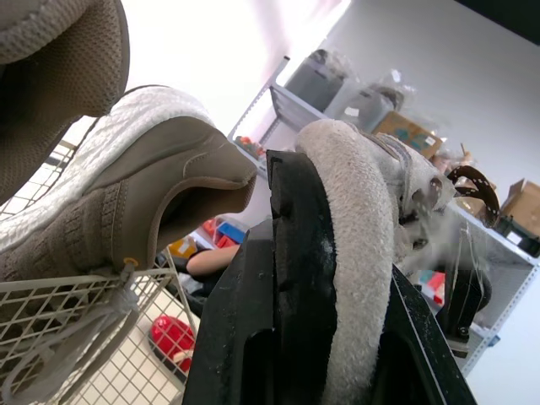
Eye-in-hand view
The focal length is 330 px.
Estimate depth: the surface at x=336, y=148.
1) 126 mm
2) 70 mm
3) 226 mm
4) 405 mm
2
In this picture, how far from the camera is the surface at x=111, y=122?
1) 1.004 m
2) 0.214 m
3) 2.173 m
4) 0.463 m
2
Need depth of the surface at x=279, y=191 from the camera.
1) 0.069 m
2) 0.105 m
1
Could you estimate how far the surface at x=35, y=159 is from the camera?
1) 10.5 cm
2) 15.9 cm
1
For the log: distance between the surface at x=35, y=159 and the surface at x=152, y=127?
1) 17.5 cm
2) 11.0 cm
2
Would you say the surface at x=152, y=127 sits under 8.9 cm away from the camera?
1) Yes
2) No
2
